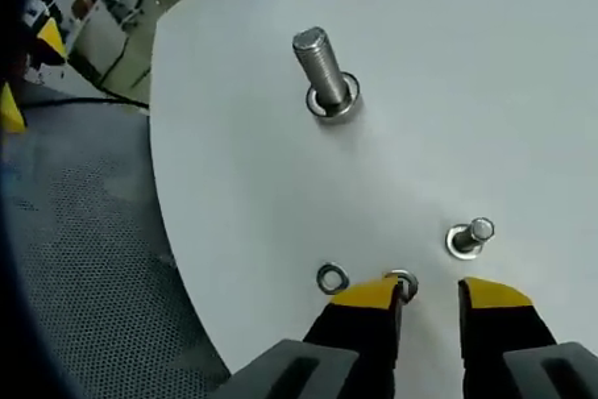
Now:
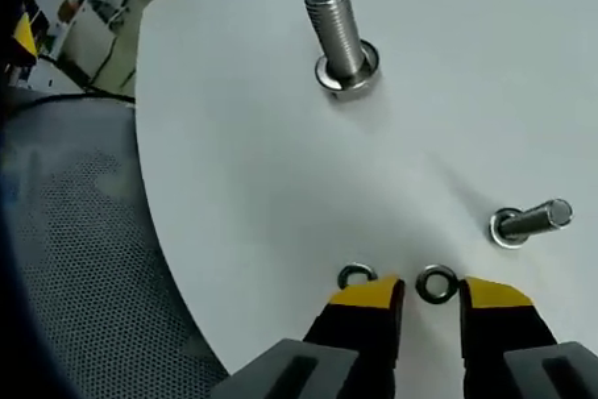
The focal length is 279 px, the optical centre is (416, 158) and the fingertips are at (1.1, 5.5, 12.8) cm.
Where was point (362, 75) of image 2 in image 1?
[346, 104]
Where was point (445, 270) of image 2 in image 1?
[409, 276]
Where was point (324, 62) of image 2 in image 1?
[314, 92]
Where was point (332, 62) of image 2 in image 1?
[319, 93]
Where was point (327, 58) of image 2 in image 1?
[315, 89]
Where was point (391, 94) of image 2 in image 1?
[374, 118]
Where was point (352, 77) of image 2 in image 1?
[338, 104]
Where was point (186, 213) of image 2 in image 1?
[193, 216]
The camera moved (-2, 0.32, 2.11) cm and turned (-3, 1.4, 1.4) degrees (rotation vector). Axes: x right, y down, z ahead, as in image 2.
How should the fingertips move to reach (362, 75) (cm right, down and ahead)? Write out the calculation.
Same point in image 1: (346, 104)
Lens distortion: small
Corrected for the turn = (346, 104) rotated by (3, -1.4, -1.4) degrees = (336, 90)
Disparity in x = 336 − 362 = -26 px
Pixels from centre = 336 − 416 = -80 px
Depth = (focal length × move right − pixels from centre × move ahead) / disparity = (279 × (-2) − (-80) × 2.11) / (-26) = (-558 − (-168.8)) / (-26) = -389.2 / (-26) = 15.0 cm
Right of the camera ≈ -3.0 cm
Down from the camera ≈ -4.7 cm
Offset = (right, down, depth) − fingertips = (-3.0, -4.7, 15.0) − (1.1, 5.5, 12.8) = (-4.1, -10.2, 2.2) cm
Between the fingers? no
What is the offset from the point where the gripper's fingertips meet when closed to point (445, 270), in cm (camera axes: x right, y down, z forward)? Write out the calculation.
Same point in image 1: (409, 276)
Lens distortion: small
Corrected for the turn = (409, 276) rotated by (3, -1.4, -1.4) degrees = (405, 259)
Disparity in x = 405 − 445 = -40 px
Pixels from centre = 405 − 416 = -11 px
Depth = (focal length × move right − pixels from centre × move ahead) / disparity = (279 × (-2) − (-11) × 2.11) / (-40) = (-558 − (-23.21)) / (-40) = -534.79 / (-40) = 13.4 cm
Right of the camera ≈ 1.5 cm
Down from the camera ≈ 5.7 cm
Offset = (right, down, depth) − fingertips = (1.5, 5.7, 13.4) − (1.1, 5.5, 12.8) = (0.4, 0.2, 0.6) cm
Between the fingers? maybe
